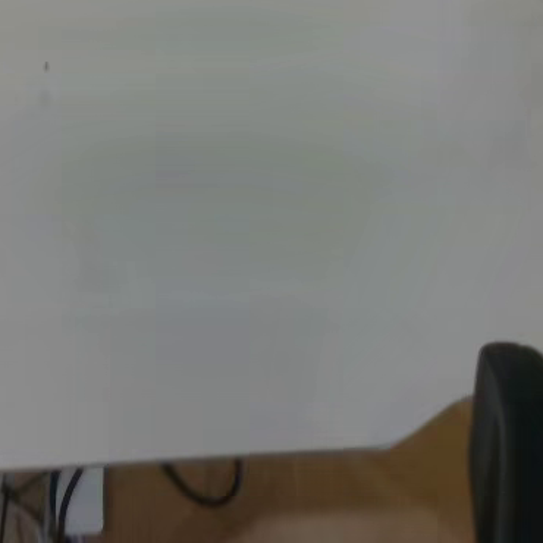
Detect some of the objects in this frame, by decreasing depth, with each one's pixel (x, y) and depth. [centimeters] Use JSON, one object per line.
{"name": "white power strip", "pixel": [85, 509], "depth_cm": 139.9}
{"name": "black cable", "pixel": [204, 501], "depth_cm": 138.0}

